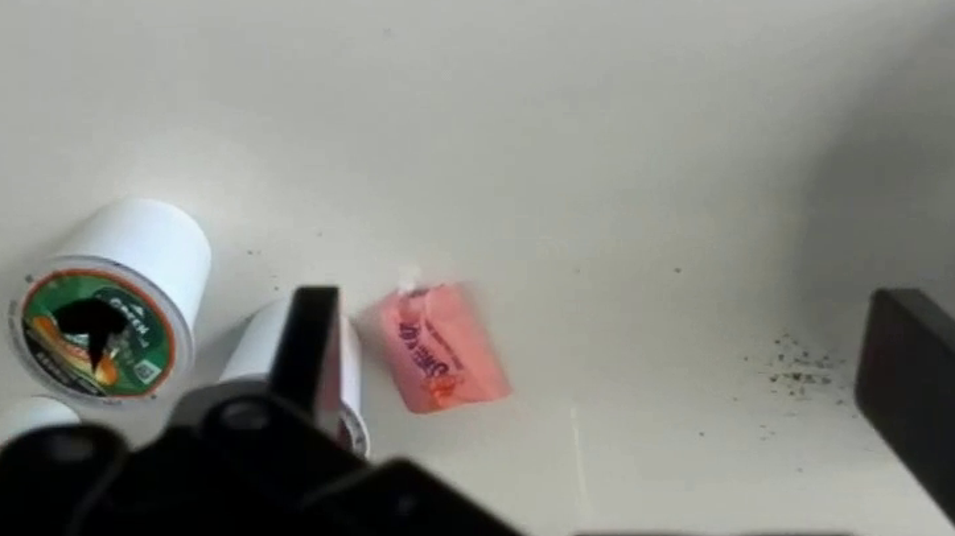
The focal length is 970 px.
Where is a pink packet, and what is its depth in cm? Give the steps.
Position in the image: (441, 349)
Endpoints: (391, 370), (483, 330)
Apparent size = sqrt((483 - 391)^2 + (370 - 330)^2) = 100 px
Actual size ≈ 3.1 cm
Depth = focal length * actual size / apparent size = 970 * 3.1 / 100 = 30.1 cm
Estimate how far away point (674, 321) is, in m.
0.29
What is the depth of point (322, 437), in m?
0.11
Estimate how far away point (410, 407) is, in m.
0.31
